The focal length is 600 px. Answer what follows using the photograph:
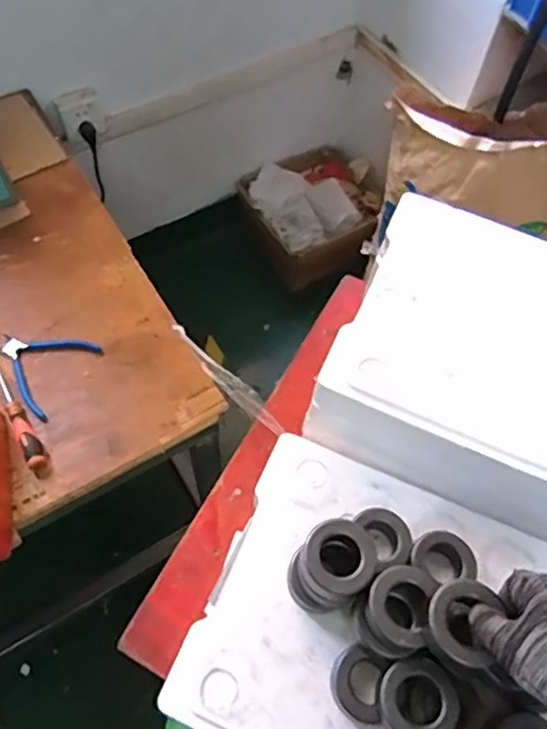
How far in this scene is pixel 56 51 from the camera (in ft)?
3.968

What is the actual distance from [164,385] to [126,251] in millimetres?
247

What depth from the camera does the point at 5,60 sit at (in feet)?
3.822

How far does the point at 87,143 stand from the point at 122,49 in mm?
210

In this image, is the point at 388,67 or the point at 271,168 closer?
the point at 388,67

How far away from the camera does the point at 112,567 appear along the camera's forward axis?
1290 millimetres

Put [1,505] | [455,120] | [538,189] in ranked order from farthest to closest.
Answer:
[455,120] > [538,189] > [1,505]

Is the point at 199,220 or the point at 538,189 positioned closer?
the point at 538,189

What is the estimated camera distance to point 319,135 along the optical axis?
170.5 centimetres

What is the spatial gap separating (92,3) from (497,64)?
80.4 centimetres

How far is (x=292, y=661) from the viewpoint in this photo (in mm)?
539

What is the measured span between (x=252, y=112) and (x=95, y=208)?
698 mm

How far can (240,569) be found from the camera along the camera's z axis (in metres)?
0.578

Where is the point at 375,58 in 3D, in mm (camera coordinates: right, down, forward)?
(262, -784, 1551)

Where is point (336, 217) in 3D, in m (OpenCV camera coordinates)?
(0.165, -0.383, 1.574)

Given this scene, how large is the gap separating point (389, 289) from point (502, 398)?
15.8 cm

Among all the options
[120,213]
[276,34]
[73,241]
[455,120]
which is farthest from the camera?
[120,213]

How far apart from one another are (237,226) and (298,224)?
19.4 centimetres

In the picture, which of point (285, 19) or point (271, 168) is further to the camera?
point (271, 168)

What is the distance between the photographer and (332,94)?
5.281 ft

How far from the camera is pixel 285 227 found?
160.3cm

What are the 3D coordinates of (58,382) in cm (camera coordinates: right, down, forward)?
(-30.7, 2.6, 86.0)

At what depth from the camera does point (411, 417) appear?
1.902 feet
